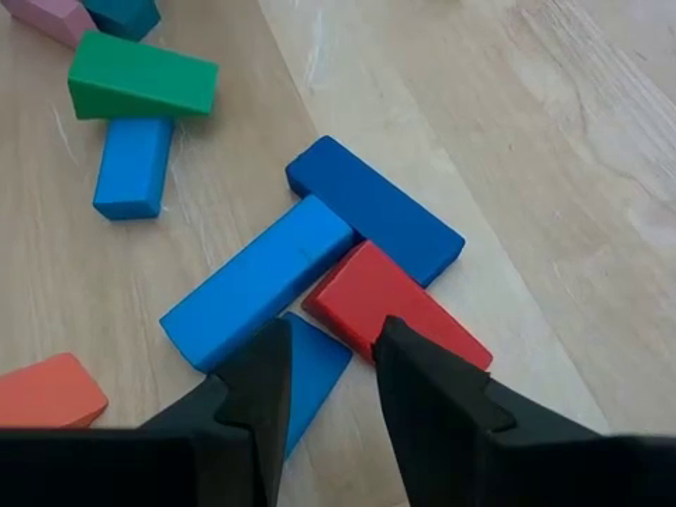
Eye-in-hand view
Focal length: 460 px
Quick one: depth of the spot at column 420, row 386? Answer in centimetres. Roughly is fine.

approx. 8 cm

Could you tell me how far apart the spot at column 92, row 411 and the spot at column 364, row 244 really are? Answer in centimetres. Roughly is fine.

approx. 11 cm

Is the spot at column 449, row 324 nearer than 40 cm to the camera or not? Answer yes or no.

yes

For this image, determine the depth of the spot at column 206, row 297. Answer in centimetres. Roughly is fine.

approx. 16 cm

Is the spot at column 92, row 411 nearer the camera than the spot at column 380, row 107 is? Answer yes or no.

yes

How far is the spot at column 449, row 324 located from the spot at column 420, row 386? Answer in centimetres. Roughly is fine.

approx. 8 cm

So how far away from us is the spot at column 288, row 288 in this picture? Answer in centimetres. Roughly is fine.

approx. 16 cm

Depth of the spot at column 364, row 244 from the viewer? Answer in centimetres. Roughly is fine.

approx. 16 cm

